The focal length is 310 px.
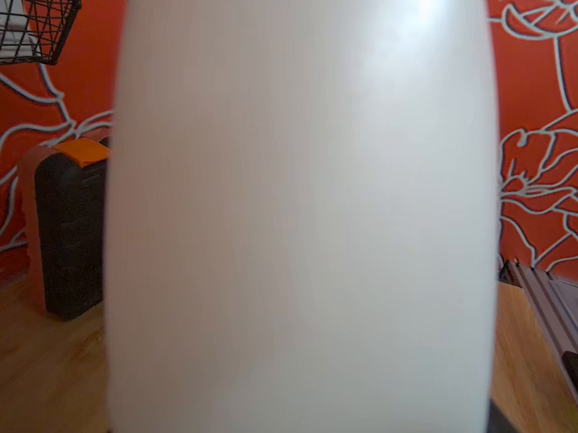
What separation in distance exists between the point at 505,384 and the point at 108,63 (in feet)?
2.301

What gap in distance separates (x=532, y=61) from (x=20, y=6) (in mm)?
653

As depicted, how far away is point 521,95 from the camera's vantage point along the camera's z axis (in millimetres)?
485

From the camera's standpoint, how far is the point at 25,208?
31.8 cm

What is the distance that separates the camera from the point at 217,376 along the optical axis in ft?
0.188

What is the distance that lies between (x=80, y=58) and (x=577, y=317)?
2.852 ft

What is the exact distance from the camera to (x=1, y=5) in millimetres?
228

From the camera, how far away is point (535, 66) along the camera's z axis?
46.0 cm

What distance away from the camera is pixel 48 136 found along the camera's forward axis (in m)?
0.451

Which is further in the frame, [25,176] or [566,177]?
[566,177]

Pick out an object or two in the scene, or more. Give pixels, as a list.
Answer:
- bottle [305, 206]

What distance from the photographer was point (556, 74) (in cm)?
45.3

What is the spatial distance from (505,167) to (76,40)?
725 mm

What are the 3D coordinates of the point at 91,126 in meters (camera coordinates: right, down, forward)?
(-0.303, -0.134, 0.505)

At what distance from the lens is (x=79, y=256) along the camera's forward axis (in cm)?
34.6

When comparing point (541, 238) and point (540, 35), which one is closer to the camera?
point (540, 35)

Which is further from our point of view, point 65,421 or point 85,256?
point 85,256

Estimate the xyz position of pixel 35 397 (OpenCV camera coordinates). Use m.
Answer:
(-0.229, 0.153, 0.325)
